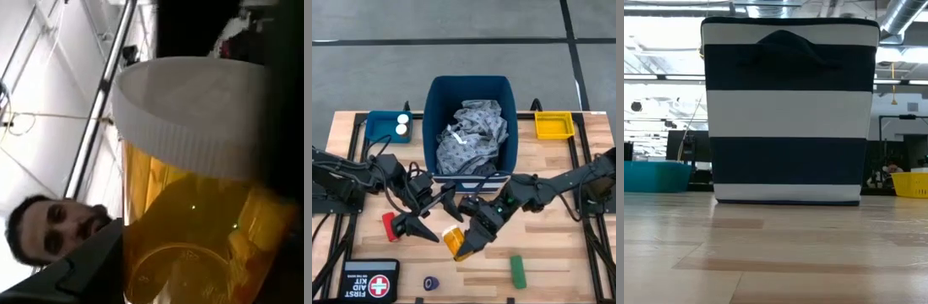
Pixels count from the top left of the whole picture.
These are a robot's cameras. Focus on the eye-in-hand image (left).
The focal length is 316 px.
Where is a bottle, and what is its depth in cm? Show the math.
Pixel: (199, 203)
Edges: (125, 207), (277, 197)
Size in the image = √((277 - 125)² + (207 - 197)²) = 152 px
Physical size ≈ 3.7 cm
Depth = focal length × physical size / size in the image = 316 × 3.7 / 152 = 7.7 cm
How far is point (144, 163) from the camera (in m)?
0.071
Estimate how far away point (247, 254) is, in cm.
7.5
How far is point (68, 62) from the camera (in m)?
3.783
